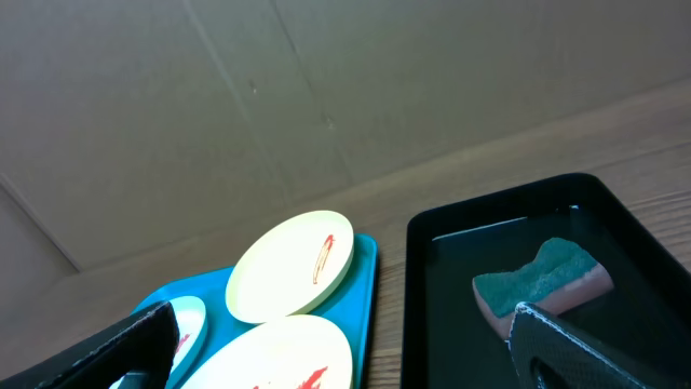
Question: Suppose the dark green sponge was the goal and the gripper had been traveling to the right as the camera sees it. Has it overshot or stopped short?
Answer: stopped short

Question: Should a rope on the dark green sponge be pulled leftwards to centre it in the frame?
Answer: yes

